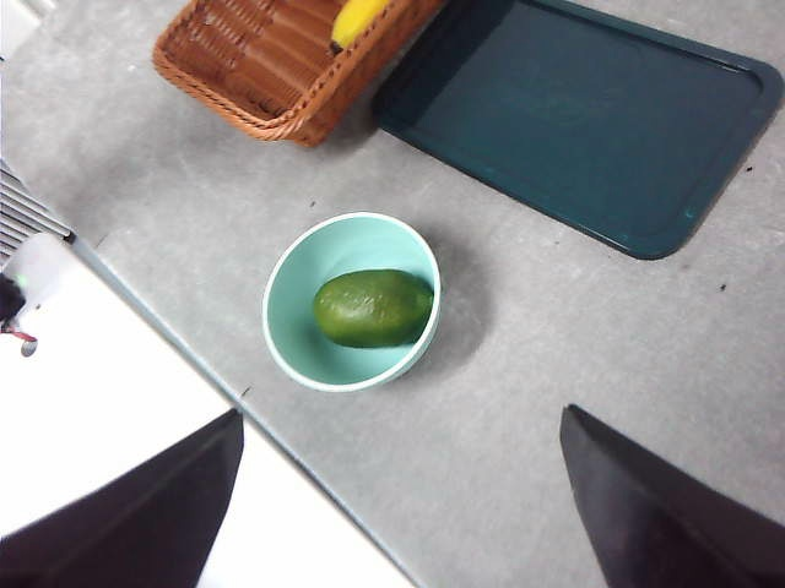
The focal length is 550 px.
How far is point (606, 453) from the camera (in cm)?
9.8
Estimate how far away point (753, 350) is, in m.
0.32
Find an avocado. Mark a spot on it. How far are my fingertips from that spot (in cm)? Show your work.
Where the fingertips would meet: pixel (406, 424), depth ≈ 12.3 cm
Avocado: pixel (372, 306), depth ≈ 34.6 cm
Forward = object depth − fingertip depth = 34.6 − 12.3 = 22.3 cm
Right of the fingertips ≈ -2.0 cm
Down from the fingertips ≈ -2.0 cm
Distance = √(forward² + right² + down²) = √(22.3² + (-2.0)² + (-2.0)²) = 22.5 cm
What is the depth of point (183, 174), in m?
0.51
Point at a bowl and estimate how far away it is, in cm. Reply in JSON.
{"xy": [293, 306], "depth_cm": 37.9}
